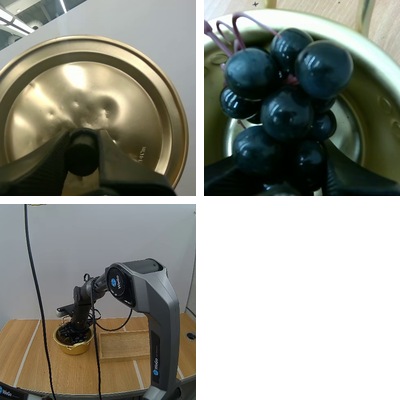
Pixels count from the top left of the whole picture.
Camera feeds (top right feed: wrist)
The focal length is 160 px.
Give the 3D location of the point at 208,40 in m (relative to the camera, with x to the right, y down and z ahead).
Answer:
(-0.050, -0.031, 0.088)

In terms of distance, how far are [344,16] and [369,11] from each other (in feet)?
0.075

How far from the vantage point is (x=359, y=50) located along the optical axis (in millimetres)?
72

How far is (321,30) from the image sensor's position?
0.252 ft

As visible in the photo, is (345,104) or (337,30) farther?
(345,104)

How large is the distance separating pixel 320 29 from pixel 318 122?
1.88 inches

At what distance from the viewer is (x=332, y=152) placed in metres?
0.085

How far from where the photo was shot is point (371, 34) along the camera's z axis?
0.139 m

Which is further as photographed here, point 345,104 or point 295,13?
point 345,104

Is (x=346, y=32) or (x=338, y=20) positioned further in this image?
(x=338, y=20)

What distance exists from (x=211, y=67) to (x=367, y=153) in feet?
0.409

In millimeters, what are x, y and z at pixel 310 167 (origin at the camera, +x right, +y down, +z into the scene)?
(4, 34, 78)

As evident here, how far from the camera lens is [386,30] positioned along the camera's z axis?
137 mm

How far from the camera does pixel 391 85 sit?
70mm

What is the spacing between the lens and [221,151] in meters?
0.144

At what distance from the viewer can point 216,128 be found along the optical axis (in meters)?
0.137

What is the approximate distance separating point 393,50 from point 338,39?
0.090 meters
